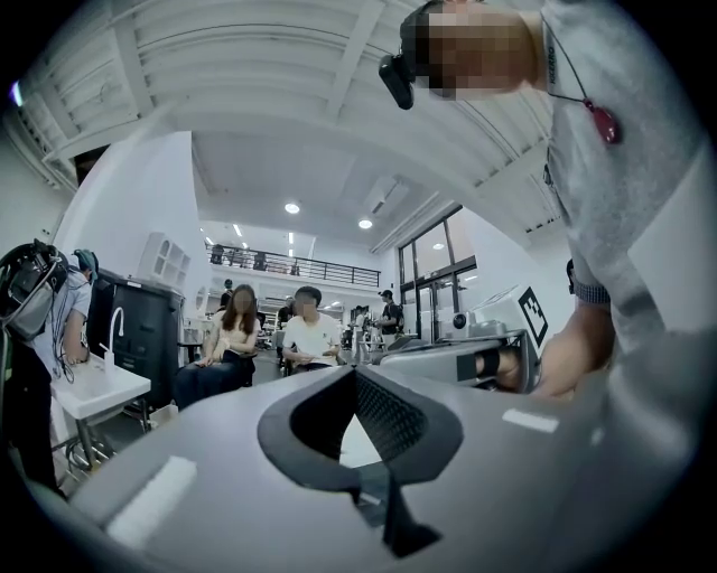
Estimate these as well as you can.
(1) Depth-wise, which is further back, the surface at 467,158 or the surface at 427,200?
Solution: the surface at 427,200
(2) distance camera the surface at 247,150
Solution: 3.89 m
(3) So how far away from us is the surface at 370,276 in this picture?
Solution: 7.87 m
(4) Find the distance between the surface at 344,257 and the camera.
Solution: 7.61 m
(5) camera to the surface at 337,219 distance pls
Solution: 7.29 m
(6) Please give distance of the surface at 467,158 from the surface at 370,276.
Solution: 6.59 m
(7) Can you tell how far the surface at 326,283 is from the camera?
Solution: 6.78 m
